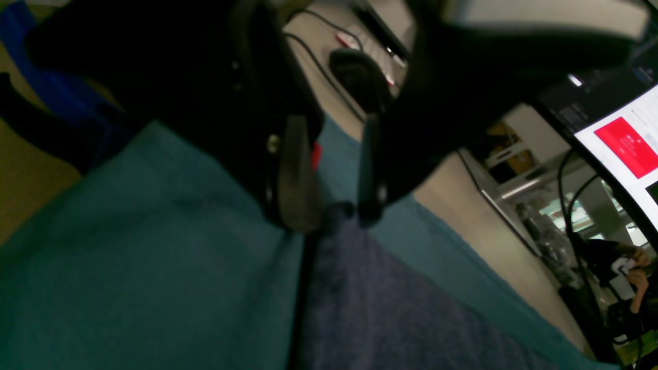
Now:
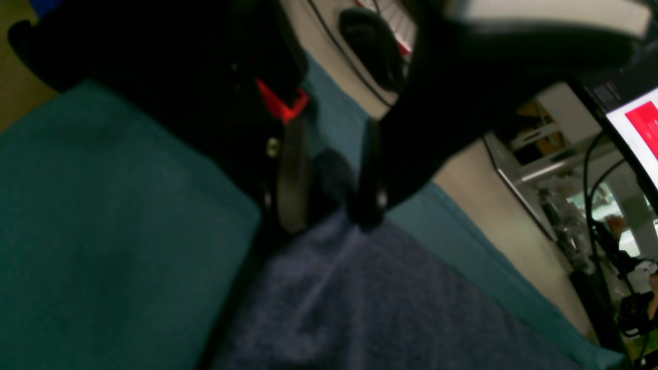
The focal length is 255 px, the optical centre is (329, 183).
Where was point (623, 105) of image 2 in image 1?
[592, 124]
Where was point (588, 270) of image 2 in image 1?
[574, 283]
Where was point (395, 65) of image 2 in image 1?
[385, 99]
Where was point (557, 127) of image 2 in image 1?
[525, 146]
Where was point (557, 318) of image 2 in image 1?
[560, 338]
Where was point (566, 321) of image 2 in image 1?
[568, 340]
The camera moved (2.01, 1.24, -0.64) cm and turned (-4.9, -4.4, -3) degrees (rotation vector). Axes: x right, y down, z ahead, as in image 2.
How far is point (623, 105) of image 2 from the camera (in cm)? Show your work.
Match in image 1: (592, 124)
Lens distortion: too large to triangulate
Estimated depth ≈ 50.6 cm
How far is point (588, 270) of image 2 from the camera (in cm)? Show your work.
Match in image 1: (574, 283)
Lens distortion: too large to triangulate
Estimated depth ≈ 54.1 cm
